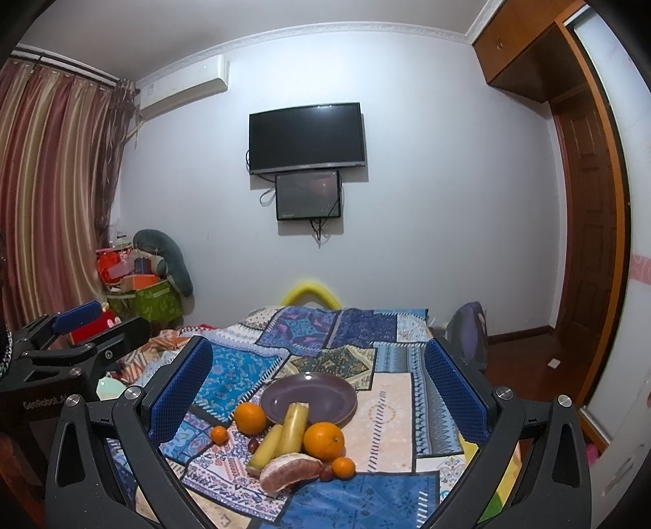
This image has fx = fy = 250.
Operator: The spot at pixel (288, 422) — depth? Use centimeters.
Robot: Estimated at 35.5cm.
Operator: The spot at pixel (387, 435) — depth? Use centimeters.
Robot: Estimated at 36.3cm.
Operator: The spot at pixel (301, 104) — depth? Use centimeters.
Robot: Estimated at 142.5cm.
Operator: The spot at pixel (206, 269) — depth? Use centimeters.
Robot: Estimated at 169.7cm.
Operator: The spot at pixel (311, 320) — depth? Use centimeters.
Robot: Estimated at 85.9cm.
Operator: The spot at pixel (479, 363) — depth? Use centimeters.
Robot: Estimated at 124.6cm.
